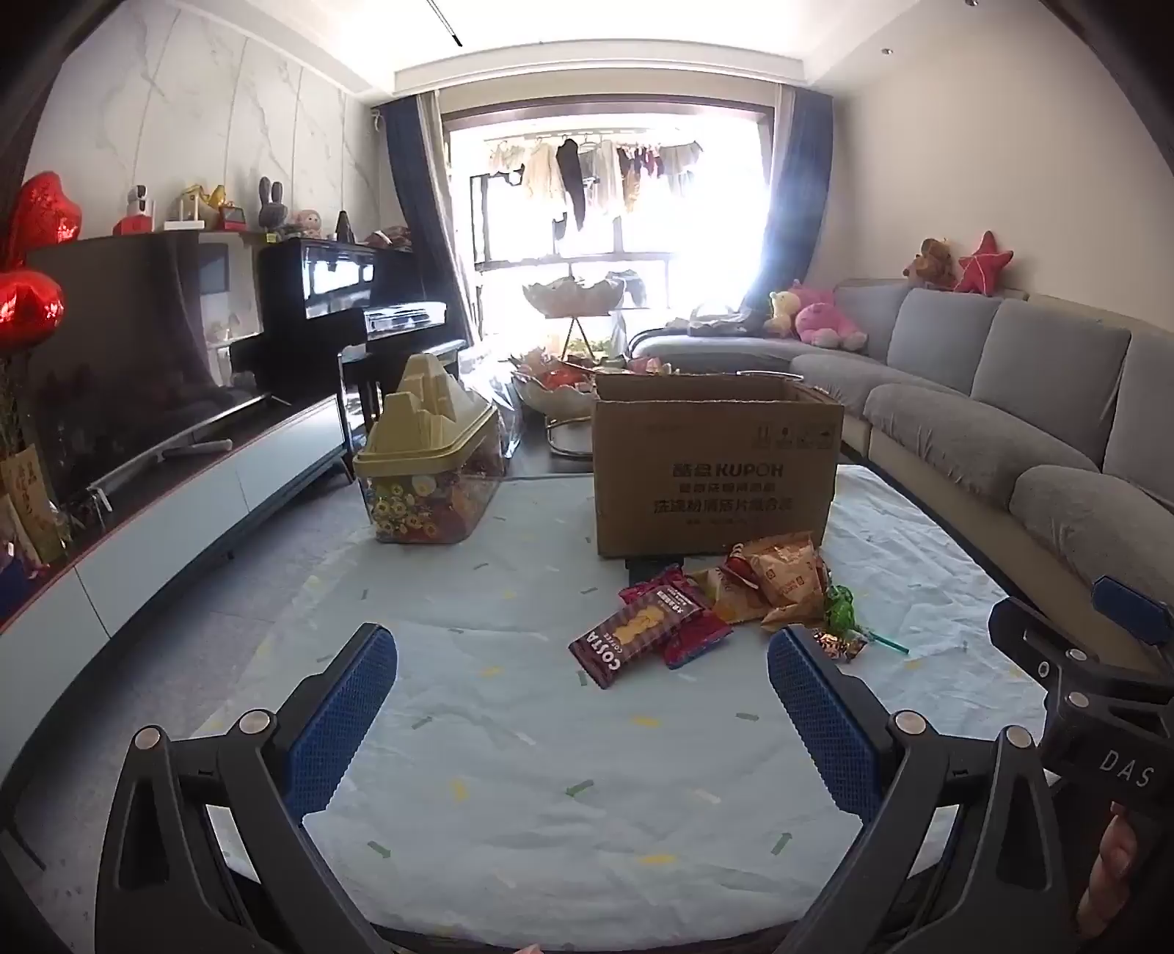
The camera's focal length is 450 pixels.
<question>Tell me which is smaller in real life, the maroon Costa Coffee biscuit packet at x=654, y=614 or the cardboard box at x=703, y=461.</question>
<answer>the maroon Costa Coffee biscuit packet</answer>
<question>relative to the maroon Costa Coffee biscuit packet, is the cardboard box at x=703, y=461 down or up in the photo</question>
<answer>up</answer>
